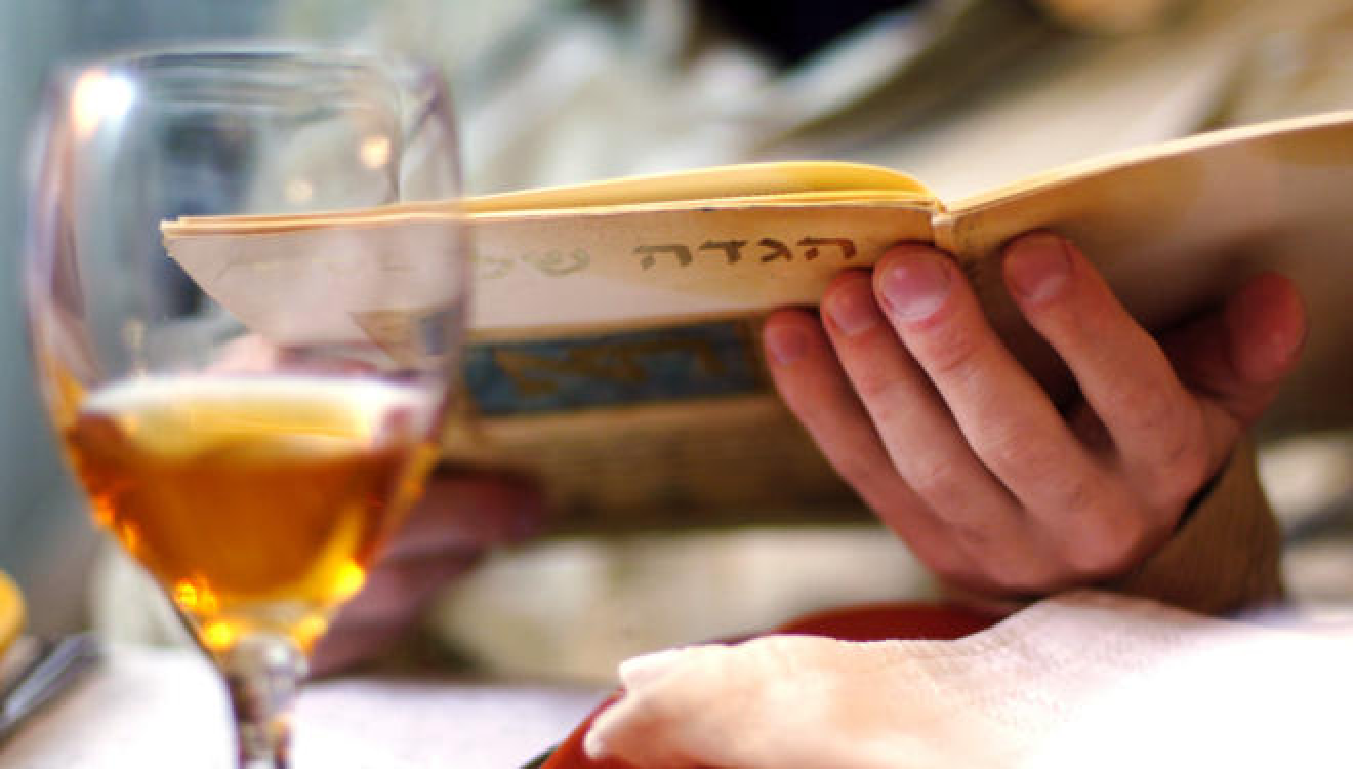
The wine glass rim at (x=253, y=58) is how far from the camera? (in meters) The wine glass rim at (x=253, y=58) appears at a camera distance of 0.274 meters.
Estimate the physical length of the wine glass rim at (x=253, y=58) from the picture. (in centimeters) The longest visible dimension of the wine glass rim at (x=253, y=58) is 6.4 centimeters.
